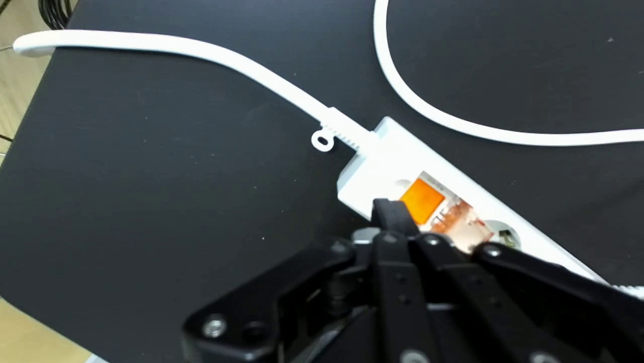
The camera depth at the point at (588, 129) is 0.216 metres.
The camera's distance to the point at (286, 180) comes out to 0.239 metres.
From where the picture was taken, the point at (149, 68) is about 0.221 metres away.
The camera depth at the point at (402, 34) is 0.204 metres.
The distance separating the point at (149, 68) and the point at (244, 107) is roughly 0.060 metres.
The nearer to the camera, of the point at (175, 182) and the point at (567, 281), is the point at (567, 281).
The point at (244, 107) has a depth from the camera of 0.225 metres.
